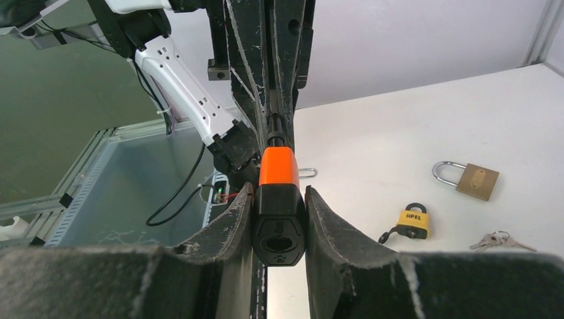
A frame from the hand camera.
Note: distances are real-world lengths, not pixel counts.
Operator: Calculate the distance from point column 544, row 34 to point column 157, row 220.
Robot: 1022 mm
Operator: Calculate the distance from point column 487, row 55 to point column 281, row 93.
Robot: 839 mm
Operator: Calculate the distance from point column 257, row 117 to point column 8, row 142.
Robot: 2341 mm
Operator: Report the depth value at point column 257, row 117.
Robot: 177 mm
